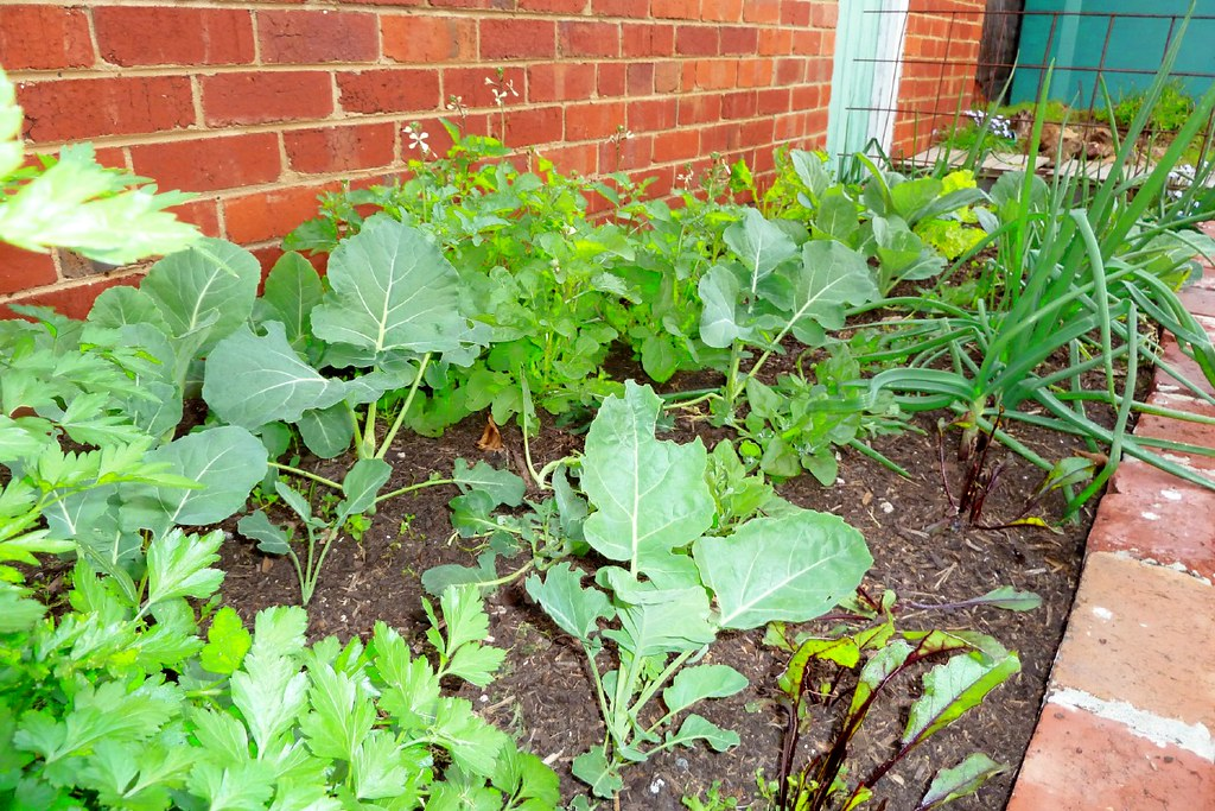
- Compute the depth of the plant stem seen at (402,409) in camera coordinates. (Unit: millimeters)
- 1179 mm
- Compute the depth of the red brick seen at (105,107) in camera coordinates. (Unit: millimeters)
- 1112 mm
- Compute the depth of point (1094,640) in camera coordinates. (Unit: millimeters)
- 985 mm
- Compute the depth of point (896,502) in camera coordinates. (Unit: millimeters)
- 1240 mm
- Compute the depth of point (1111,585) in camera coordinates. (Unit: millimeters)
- 1053 mm
